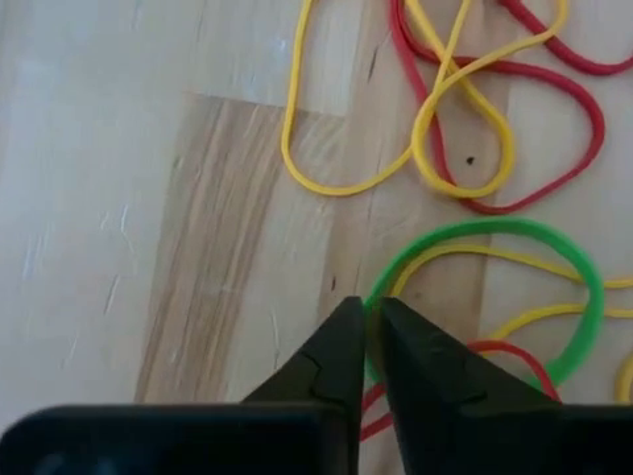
When the spot at [451, 388] and the spot at [21, 23] are compared by camera distance, the farther is the spot at [21, 23].
Of the spot at [433, 428] and the spot at [3, 304], the one farther from the camera is the spot at [3, 304].
The z-distance from the camera to the spot at [296, 189] is 112 millimeters.
The distance from the camera to the spot at [368, 346] is 110 millimeters.
The z-distance from the camera to the spot at [244, 90] is 113 millimeters.
The estimated distance from the spot at [21, 23] to the spot at [3, 304] is 73 millimeters.
The actual distance between the spot at [296, 189] and the spot at [368, 346] is close to 45 millimeters.
